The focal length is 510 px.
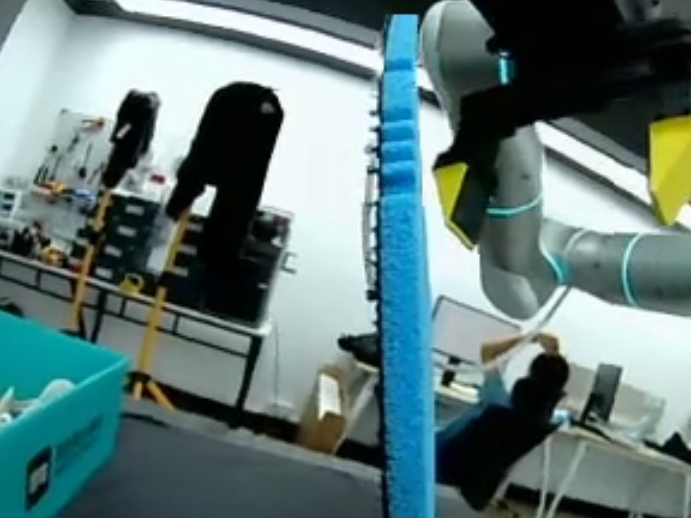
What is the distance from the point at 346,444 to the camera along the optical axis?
2988mm

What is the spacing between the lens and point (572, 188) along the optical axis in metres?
3.491

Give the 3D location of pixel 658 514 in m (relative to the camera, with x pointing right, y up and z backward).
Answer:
(2.751, -2.155, -3.411)

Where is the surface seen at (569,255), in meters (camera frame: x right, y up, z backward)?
(0.302, 0.014, -0.644)

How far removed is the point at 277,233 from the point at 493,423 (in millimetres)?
1583

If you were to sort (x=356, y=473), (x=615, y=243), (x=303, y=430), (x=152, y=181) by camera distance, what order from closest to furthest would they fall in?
(x=615, y=243)
(x=356, y=473)
(x=303, y=430)
(x=152, y=181)

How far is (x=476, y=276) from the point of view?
3386 mm

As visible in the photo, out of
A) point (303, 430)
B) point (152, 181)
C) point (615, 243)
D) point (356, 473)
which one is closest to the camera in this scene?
point (615, 243)

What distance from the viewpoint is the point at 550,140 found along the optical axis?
10.297ft

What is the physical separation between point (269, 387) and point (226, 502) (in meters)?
2.665

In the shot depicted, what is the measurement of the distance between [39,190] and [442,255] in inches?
113.71

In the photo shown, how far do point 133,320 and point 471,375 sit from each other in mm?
2315

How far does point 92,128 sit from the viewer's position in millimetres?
3253

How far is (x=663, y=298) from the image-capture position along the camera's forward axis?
50.0 cm

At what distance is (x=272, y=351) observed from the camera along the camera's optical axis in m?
3.268

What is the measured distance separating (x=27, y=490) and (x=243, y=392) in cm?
279.8

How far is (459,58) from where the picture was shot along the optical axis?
17.45 inches

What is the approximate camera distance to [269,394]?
10.675 feet

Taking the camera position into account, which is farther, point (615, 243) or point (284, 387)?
point (284, 387)

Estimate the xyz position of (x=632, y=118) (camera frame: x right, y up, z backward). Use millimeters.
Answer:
(1948, 1100, -3098)

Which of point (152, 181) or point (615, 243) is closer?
point (615, 243)

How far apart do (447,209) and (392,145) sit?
151mm
